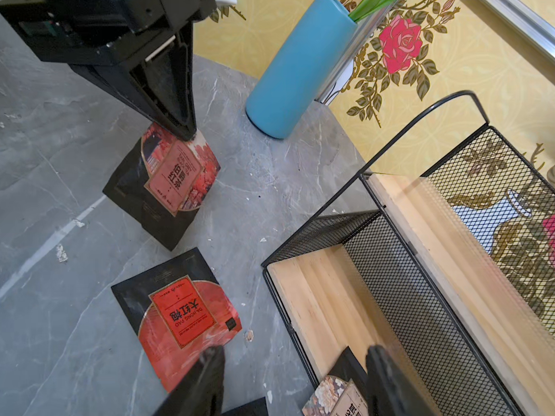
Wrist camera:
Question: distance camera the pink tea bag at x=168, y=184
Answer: 21.3 cm

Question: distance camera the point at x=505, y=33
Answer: 52.7 cm

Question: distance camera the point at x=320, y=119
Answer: 71.0 cm

